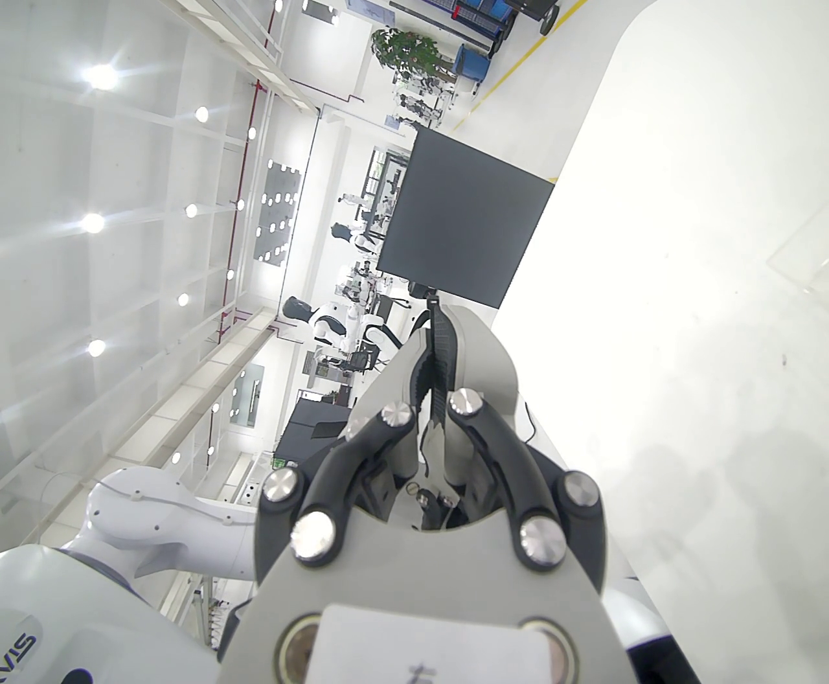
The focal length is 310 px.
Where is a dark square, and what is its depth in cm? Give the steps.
Position in the image: (467, 221)
Endpoints: (429, 287), (487, 154)
Span in the image = √((487 - 429)² + (287 - 154)²) = 145 px
Physical span ≈ 69.9 cm
Depth = focal length · physical span / span in the image = 310 · 69.9 / 145 = 149.4 cm
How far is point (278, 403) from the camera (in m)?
6.287
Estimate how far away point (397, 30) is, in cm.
467.6
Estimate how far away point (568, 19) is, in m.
2.430
